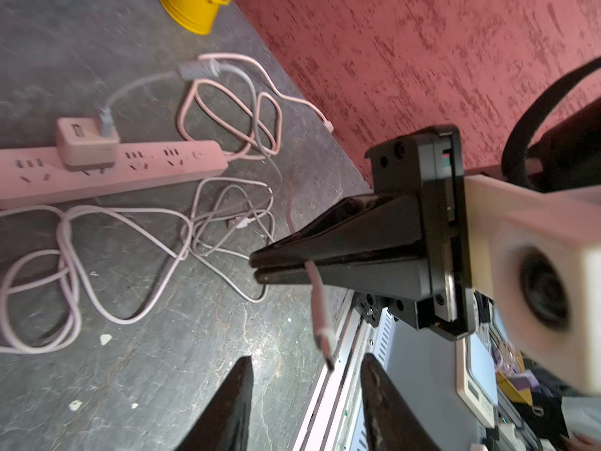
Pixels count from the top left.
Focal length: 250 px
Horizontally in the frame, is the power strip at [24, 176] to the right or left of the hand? left
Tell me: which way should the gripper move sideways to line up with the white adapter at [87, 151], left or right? left
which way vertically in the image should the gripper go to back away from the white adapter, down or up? down
